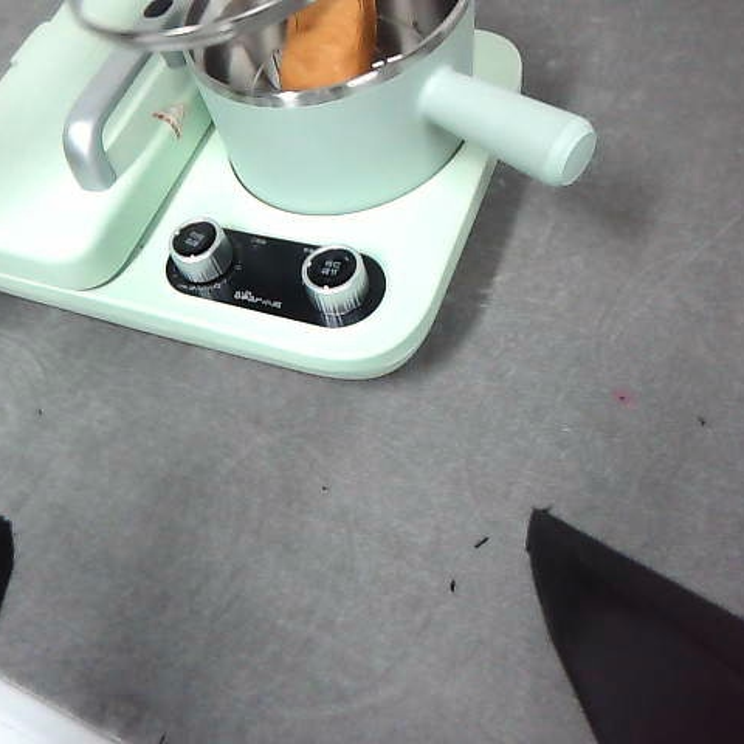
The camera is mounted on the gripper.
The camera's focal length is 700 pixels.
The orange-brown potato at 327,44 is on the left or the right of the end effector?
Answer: right
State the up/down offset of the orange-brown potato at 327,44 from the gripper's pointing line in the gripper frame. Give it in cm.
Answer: 9.8cm up
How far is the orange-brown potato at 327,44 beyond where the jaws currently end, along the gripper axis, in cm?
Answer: 29.7cm
